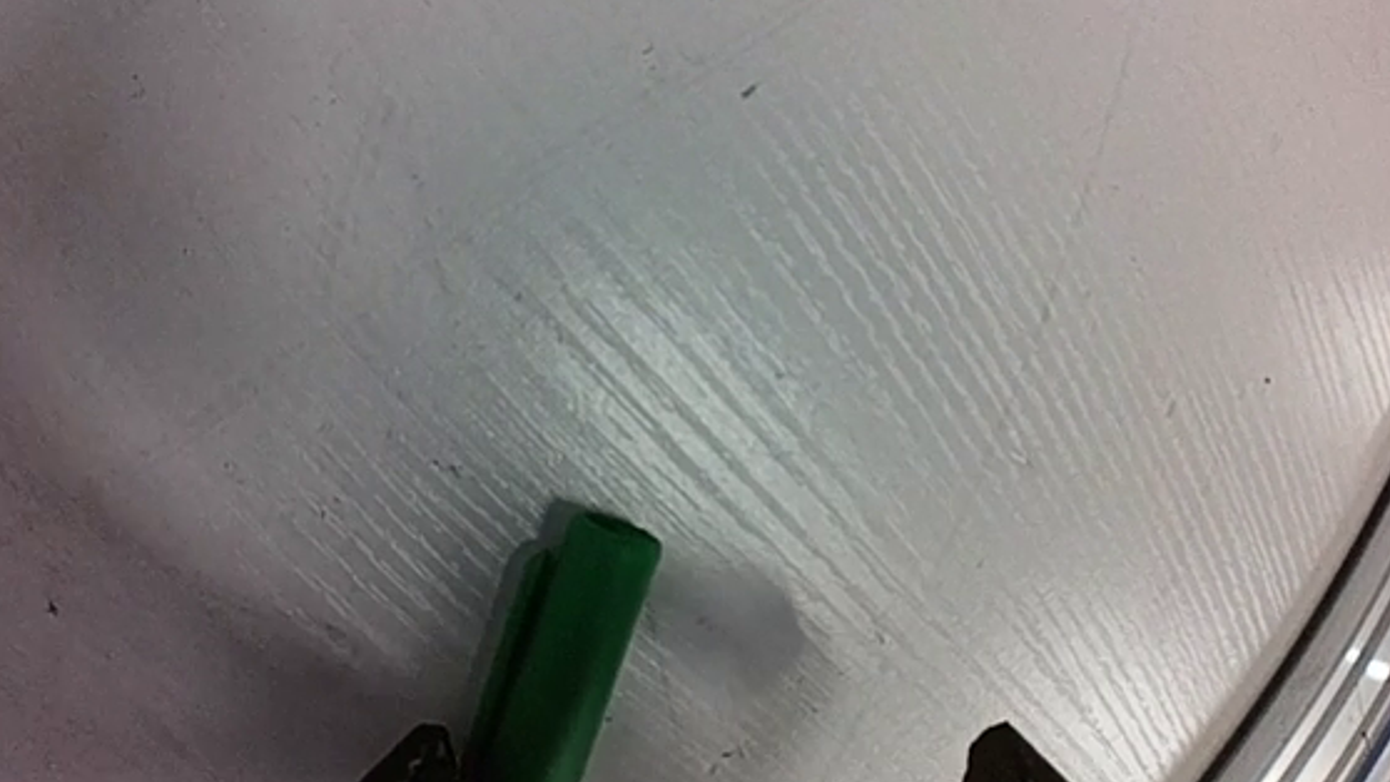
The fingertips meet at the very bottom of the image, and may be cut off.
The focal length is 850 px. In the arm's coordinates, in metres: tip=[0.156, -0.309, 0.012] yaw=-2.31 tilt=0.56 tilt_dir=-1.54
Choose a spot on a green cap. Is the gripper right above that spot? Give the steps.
Green cap: pixel (581, 588)
Where the gripper would land: (684, 715)
Offset right in the image ~ -0.014 m
Offset up in the image ~ 0.023 m
Image right, in the arm's axes = (cos(yaw), sin(yaw)) = (cos(-2.31), sin(-2.31)) = (-0.674, -0.739)
Image up, in the arm's axes = (-sin(yaw), cos(yaw)) = (0.739, -0.674)
Move = offset right * image right + offset up * image up = -0.014 * (-0.674, -0.739) + 0.023 * (0.739, -0.674) = (0.026, -0.005) m
Target = tip + move = (0.156, -0.309) + (0.026, -0.005) = (0.182, -0.314) m
Distance to move = sqrt(0.026**2 + (-0.005)**2) = 0.026 m
Lined up (within 0.02 m)? 0.026 >= 0.02, so no
